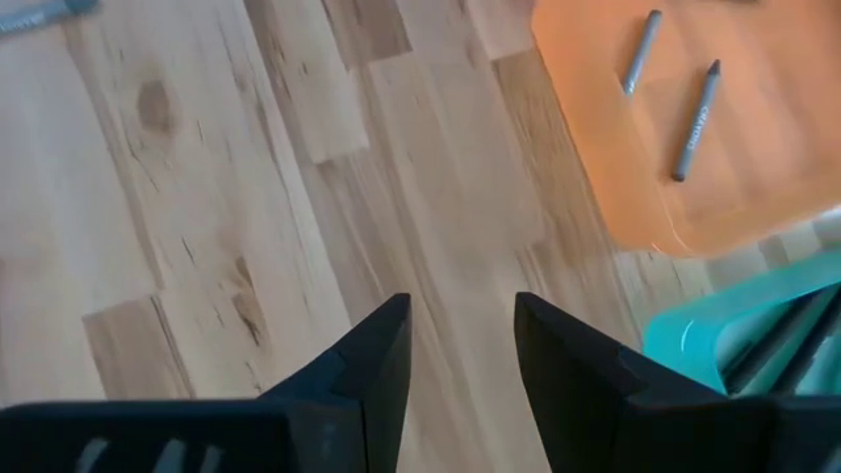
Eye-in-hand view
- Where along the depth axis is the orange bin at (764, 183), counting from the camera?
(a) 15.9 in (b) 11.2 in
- (b)
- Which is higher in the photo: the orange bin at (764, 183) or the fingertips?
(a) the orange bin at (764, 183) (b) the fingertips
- (a)
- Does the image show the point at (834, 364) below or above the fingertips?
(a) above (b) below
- (b)
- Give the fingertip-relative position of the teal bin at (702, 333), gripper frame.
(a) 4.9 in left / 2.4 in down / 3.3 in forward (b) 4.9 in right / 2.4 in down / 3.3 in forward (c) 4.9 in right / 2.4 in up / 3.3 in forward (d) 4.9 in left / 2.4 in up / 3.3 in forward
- (b)
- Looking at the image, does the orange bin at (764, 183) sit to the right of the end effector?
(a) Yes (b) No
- (a)
